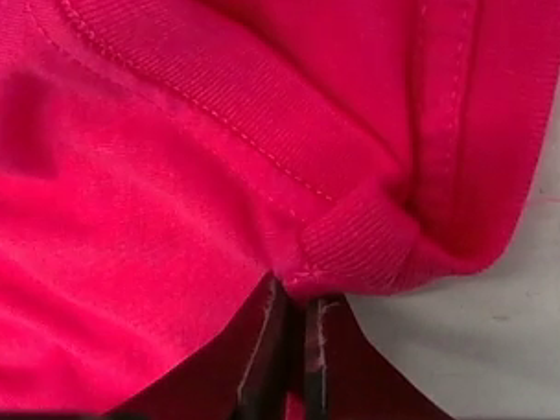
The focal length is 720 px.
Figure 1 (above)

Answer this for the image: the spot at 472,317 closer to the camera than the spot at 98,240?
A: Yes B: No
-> A
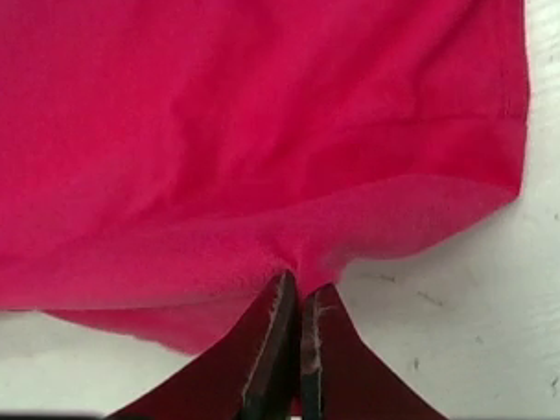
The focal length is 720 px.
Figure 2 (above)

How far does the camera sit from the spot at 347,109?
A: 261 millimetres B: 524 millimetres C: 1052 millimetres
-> A
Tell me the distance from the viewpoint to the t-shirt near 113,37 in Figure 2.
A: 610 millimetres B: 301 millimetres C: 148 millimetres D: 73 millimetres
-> B
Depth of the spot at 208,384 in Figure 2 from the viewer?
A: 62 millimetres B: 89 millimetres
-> B
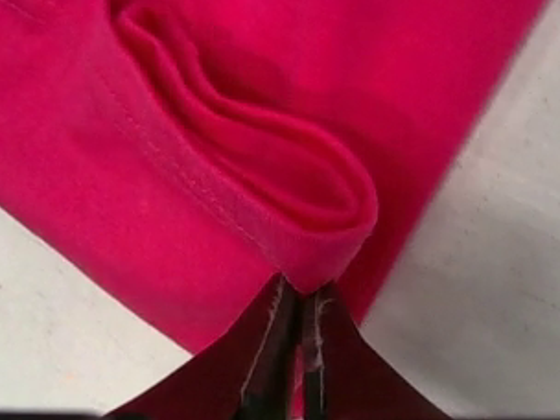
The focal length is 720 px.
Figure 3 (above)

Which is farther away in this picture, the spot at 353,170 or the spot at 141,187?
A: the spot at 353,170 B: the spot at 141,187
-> B
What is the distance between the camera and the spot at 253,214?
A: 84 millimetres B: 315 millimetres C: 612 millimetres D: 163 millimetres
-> D
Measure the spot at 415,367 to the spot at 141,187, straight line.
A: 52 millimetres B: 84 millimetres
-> B
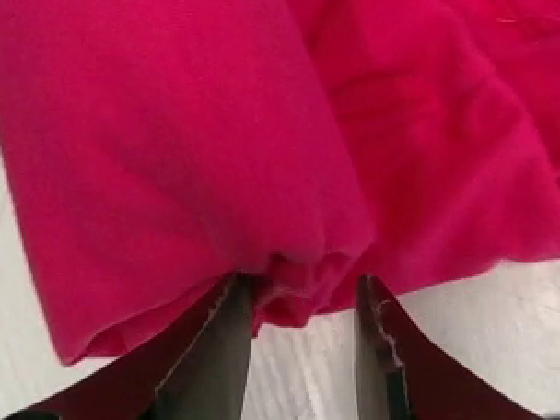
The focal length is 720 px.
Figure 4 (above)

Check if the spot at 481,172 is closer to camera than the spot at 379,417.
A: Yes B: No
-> B
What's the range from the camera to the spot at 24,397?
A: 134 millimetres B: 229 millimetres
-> B
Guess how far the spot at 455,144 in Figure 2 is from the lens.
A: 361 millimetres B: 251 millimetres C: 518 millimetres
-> B
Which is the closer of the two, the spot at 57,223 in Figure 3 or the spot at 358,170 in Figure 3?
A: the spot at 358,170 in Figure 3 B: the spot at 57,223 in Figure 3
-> A
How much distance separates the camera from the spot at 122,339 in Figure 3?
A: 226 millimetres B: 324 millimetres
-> A
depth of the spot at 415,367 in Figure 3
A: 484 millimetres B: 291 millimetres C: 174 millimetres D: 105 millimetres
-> C
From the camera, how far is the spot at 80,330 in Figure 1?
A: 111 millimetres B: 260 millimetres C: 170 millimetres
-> C
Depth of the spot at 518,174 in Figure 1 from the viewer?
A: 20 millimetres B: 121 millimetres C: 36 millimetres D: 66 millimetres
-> B
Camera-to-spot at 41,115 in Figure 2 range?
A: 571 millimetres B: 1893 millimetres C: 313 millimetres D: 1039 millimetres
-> C
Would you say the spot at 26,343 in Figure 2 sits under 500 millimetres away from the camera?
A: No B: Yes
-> B
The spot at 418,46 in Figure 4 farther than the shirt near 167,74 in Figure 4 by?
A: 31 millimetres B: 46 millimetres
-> A
